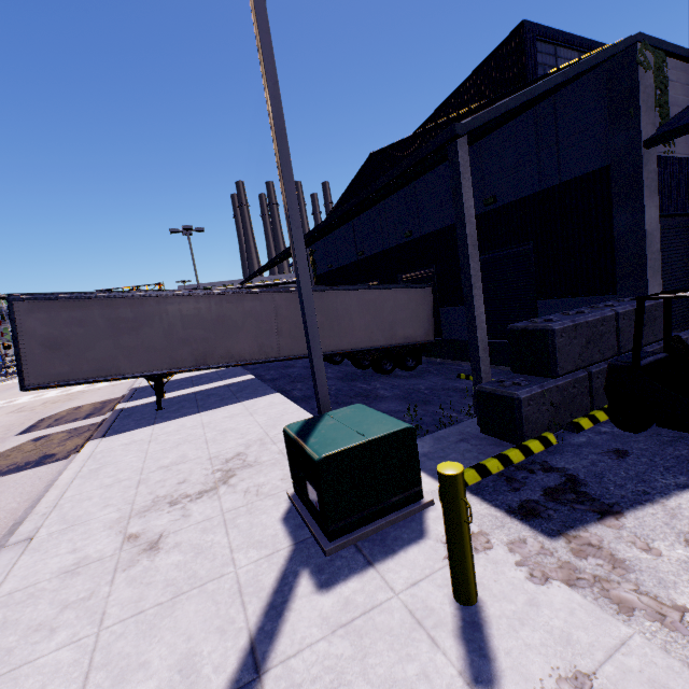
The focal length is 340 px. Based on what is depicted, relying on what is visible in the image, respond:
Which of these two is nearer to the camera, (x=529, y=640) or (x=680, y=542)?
(x=529, y=640)

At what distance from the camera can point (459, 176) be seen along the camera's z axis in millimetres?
6332

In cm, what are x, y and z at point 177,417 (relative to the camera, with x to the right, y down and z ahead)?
(-510, 221, 1049)

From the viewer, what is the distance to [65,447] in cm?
1007

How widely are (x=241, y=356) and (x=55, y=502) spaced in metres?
7.21

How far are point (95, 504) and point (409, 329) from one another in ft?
42.1

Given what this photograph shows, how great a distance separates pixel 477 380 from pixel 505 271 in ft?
25.5

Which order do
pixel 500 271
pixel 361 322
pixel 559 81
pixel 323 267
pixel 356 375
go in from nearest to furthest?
pixel 559 81 < pixel 500 271 < pixel 361 322 < pixel 356 375 < pixel 323 267

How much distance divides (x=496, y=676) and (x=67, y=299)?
12935 mm

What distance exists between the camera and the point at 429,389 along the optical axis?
12344 millimetres

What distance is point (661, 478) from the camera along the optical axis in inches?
173

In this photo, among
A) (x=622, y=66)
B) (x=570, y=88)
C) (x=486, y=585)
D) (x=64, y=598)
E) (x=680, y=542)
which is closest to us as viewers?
(x=486, y=585)

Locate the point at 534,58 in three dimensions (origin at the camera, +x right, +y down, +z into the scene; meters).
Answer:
(6.20, -9.33, 11.24)

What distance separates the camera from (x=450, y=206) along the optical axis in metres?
14.5

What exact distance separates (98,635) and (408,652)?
2.83 meters

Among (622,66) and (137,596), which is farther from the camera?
(622,66)

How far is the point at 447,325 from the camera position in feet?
52.6

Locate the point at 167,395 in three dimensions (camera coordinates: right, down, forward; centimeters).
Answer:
(-726, 210, 1412)

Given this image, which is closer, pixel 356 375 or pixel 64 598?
pixel 64 598

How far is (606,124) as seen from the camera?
9.14 m

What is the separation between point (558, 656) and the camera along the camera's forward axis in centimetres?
243

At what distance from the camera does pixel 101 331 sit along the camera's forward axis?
10836 mm

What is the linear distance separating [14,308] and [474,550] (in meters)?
13.0
